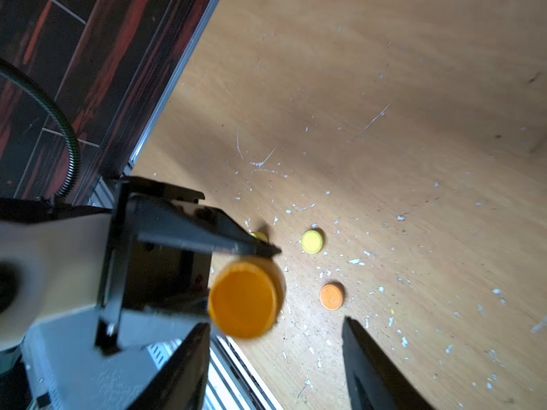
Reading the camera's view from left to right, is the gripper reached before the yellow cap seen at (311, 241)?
yes
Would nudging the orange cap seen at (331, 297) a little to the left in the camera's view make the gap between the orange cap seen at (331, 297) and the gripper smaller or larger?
smaller
